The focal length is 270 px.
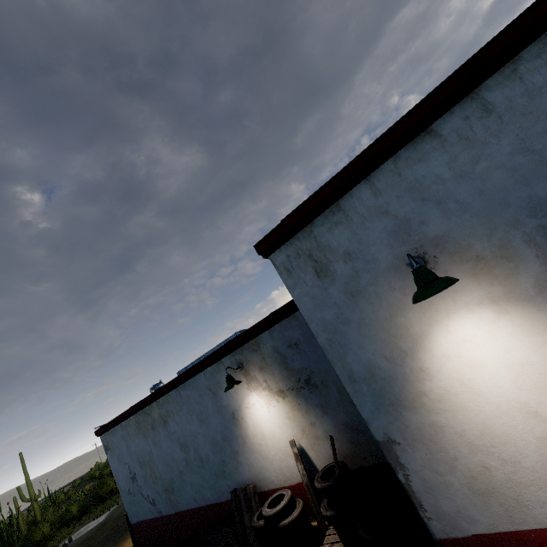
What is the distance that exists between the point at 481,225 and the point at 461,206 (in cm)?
27

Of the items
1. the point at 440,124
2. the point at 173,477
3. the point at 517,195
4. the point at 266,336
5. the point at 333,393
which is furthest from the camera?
the point at 173,477

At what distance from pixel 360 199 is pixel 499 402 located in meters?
2.65

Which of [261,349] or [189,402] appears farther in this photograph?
[189,402]

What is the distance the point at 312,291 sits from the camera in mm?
3809

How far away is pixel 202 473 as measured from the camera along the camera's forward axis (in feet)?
25.0

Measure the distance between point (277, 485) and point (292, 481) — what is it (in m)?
0.48

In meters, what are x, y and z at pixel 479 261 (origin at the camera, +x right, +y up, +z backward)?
(2.13, 0.12, -2.83)

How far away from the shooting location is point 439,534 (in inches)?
126

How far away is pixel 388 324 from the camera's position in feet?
10.9

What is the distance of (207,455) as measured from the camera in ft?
24.5

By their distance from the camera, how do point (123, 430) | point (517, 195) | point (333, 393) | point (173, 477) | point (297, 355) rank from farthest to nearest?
point (123, 430) → point (173, 477) → point (297, 355) → point (333, 393) → point (517, 195)

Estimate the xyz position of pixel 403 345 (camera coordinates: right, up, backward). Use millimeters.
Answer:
(1552, -860, -3256)

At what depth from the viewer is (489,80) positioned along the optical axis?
8.83 feet

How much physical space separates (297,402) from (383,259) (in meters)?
4.01

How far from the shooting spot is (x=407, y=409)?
129 inches

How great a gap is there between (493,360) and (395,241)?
1.58m

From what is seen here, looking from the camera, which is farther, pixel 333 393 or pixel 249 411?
pixel 249 411

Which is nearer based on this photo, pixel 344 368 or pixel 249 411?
pixel 344 368

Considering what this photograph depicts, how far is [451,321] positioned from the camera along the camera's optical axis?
2992mm

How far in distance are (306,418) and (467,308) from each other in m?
4.19

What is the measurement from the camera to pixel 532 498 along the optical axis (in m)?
2.75

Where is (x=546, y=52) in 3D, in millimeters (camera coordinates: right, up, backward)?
(2471, 1999, -2475)
